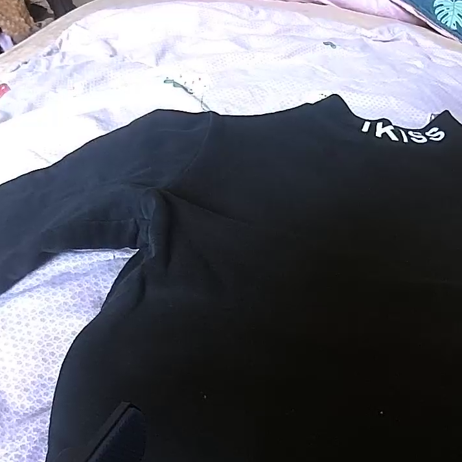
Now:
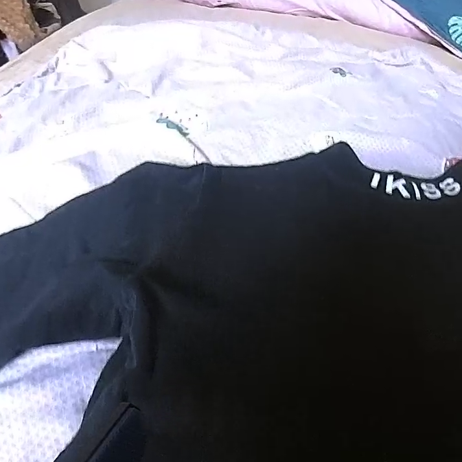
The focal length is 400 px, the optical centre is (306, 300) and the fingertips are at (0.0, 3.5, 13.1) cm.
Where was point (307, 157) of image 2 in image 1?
[302, 107]
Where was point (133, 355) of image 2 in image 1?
[151, 250]
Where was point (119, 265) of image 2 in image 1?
[137, 185]
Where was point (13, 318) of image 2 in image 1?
[35, 232]
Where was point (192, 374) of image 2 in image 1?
[205, 268]
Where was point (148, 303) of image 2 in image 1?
[165, 208]
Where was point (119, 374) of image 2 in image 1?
[138, 268]
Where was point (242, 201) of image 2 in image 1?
[245, 142]
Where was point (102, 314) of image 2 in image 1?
[121, 223]
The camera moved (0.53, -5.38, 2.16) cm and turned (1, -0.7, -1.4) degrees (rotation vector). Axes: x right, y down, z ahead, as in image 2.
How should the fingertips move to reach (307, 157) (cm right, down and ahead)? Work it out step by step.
Same point in image 1: (302, 107)
Lens distortion: too large to triangulate
Depth by eye ≈ 33.7 cm
Right of the camera ≈ 0.1 cm
Down from the camera ≈ -12.5 cm
Offset = (right, down, depth) − fingertips = (0.1, -12.5, 33.7) − (0.0, 3.5, 13.1) = (0.1, -16.0, 20.6) cm
Between the fingers? no
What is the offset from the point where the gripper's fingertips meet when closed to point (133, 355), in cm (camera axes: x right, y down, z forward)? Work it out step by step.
Same point in image 1: (151, 250)
Lens distortion: too large to triangulate
Depth by eye ≈ 18.9 cm
Right of the camera ≈ -8.8 cm
Down from the camera ≈ 2.8 cm
Offset = (right, down, depth) − fingertips = (-8.8, 2.8, 18.9) − (0.0, 3.5, 13.1) = (-8.8, -0.7, 5.8) cm
Between the fingers? no
